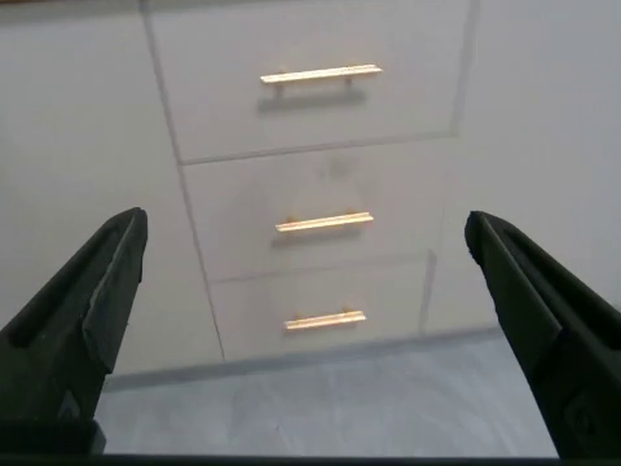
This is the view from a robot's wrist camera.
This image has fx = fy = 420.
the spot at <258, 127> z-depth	59.3 cm
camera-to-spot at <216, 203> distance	65.1 cm
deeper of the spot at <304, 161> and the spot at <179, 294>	The spot at <179, 294>
